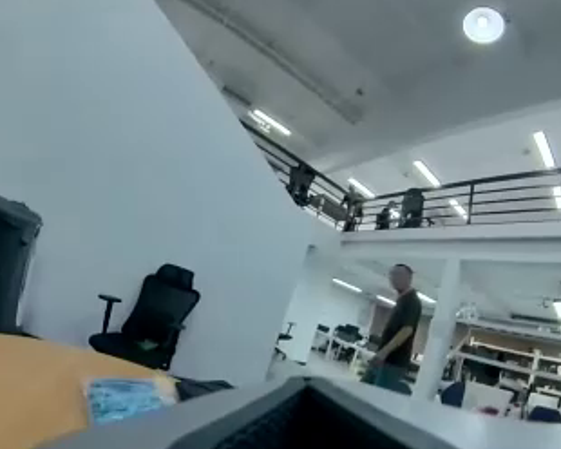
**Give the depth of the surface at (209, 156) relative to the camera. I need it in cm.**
about 250.0 cm

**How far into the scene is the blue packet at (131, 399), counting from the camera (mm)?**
about 524 mm

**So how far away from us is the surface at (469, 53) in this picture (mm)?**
about 3682 mm

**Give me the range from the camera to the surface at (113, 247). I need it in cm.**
about 201.5 cm

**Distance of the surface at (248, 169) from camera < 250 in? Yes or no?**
yes

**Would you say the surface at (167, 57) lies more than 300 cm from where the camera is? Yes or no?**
no

